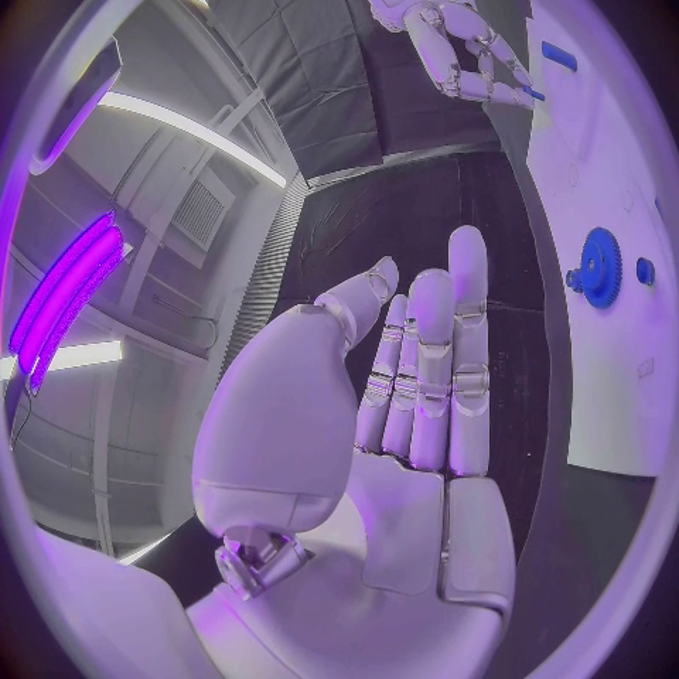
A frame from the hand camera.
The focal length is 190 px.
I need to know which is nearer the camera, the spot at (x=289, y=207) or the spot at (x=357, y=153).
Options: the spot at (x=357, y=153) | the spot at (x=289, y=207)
the spot at (x=357, y=153)

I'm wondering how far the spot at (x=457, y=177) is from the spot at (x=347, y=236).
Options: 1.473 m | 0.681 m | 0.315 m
0.681 m

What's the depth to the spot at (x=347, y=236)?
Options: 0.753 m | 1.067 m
1.067 m

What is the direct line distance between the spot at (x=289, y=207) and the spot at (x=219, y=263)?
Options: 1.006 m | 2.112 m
1.006 m

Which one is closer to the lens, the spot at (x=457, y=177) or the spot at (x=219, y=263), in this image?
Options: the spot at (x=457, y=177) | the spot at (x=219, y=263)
the spot at (x=457, y=177)

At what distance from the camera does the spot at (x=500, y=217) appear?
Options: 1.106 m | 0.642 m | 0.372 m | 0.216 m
0.642 m

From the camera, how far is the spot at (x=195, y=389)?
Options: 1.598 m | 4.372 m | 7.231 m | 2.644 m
1.598 m

